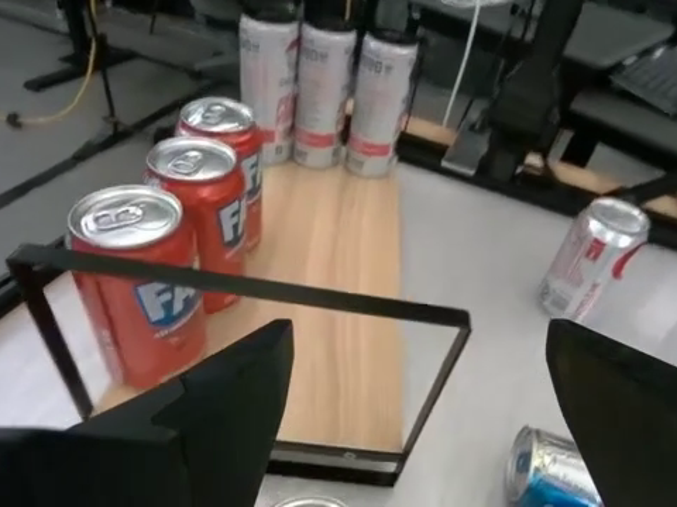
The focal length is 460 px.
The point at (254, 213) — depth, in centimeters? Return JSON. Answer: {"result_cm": 39.2}
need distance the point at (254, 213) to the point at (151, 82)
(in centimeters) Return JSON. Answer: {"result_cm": 296.0}
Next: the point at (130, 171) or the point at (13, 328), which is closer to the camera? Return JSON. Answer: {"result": "point at (13, 328)"}
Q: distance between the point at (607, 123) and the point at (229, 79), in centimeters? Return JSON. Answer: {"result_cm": 276.0}
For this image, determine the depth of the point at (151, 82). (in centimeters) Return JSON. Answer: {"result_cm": 294.3}
